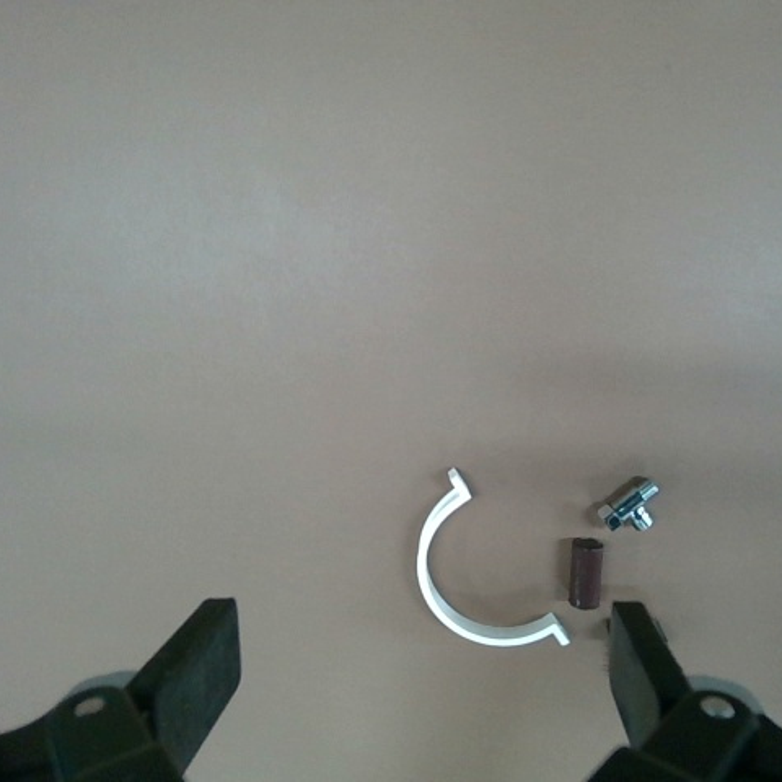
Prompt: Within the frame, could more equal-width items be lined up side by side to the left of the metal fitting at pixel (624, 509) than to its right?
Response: yes

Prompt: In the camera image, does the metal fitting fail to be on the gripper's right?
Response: no

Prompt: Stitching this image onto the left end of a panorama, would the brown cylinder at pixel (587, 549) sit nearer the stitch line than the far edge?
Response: yes

